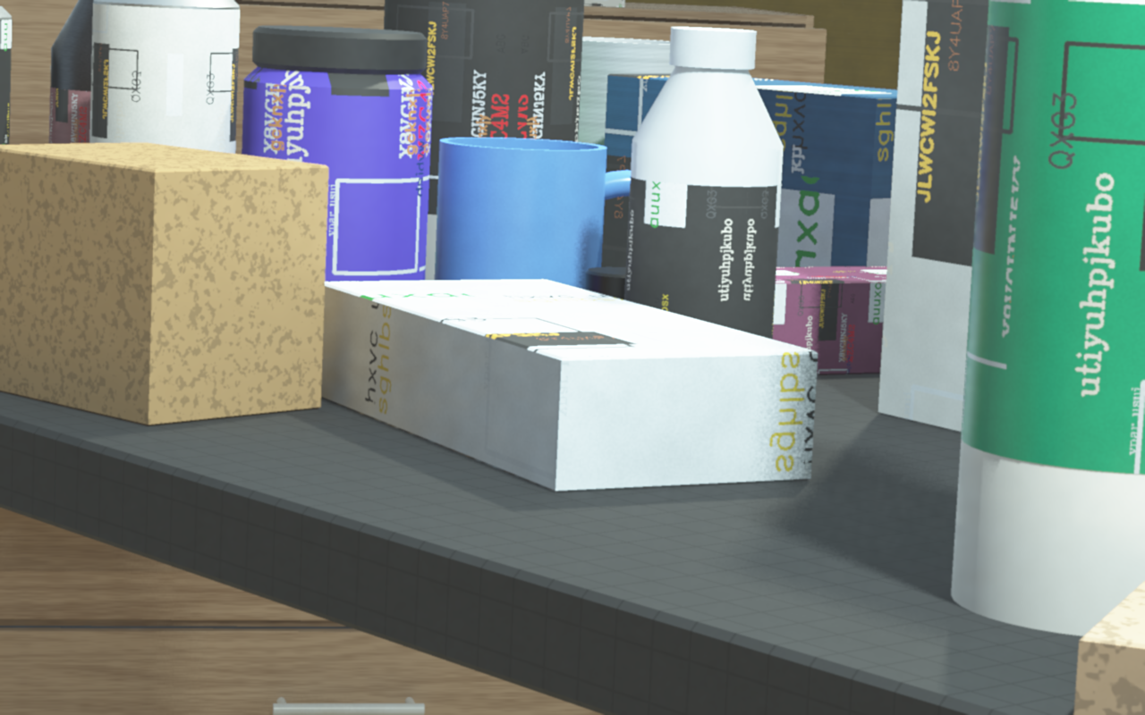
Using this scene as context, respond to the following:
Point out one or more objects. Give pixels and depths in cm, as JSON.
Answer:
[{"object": "bottle", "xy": [707, 189], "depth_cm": 102.4}]

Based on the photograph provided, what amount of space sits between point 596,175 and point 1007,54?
0.444 m

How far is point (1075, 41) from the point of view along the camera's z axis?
0.693 metres

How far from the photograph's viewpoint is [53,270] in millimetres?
973

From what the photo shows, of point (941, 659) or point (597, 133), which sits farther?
point (597, 133)

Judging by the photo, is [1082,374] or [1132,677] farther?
[1082,374]

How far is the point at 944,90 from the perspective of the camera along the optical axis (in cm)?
100.6

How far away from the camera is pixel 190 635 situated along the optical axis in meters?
2.799

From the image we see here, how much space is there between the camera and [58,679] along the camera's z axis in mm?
2782

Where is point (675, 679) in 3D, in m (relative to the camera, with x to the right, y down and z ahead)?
(0.025, 0.077, 0.708)

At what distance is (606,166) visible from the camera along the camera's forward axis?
137.0 cm

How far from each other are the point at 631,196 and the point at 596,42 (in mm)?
390

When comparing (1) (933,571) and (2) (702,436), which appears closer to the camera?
(1) (933,571)

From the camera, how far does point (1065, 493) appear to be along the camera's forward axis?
705mm

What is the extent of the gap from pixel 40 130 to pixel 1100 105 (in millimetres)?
2033

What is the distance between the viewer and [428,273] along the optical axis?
4.226 ft

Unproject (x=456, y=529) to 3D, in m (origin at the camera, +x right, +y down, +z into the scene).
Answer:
(-0.031, 0.046, 0.802)

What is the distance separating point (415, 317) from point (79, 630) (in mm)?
1899
